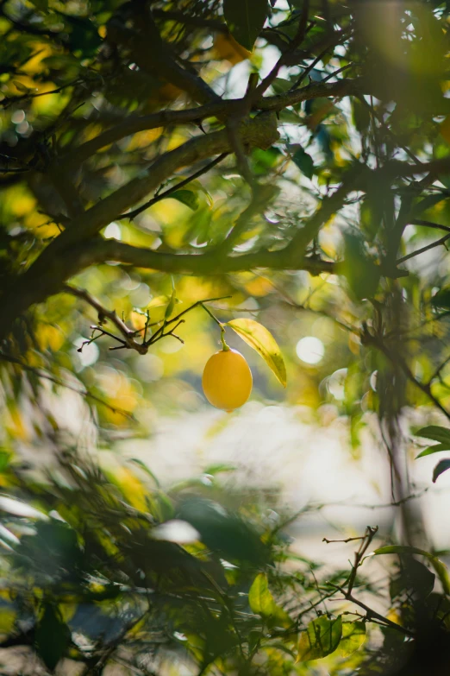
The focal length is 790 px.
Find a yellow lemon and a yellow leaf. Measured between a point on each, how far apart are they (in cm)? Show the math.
Yellow lemon: pixel (227, 380), depth ~ 102.2 cm
Yellow leaf: pixel (261, 344), depth ~ 97.5 cm
Offset across the image ~ 6.2 cm
Depth offset = 102.2 - 97.5 = 4.7 cm
Distance = sqrt(offset across the image**2 + depth offset**2) = sqrt(6.2**2 + 4.7**2) = 7.8 cm
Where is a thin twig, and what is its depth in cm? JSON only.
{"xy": [173, 188], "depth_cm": 98.9}
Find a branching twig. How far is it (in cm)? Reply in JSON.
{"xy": [127, 331], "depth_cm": 99.2}
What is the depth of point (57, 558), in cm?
84.0
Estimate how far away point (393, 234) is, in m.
0.920
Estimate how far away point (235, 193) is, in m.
1.239
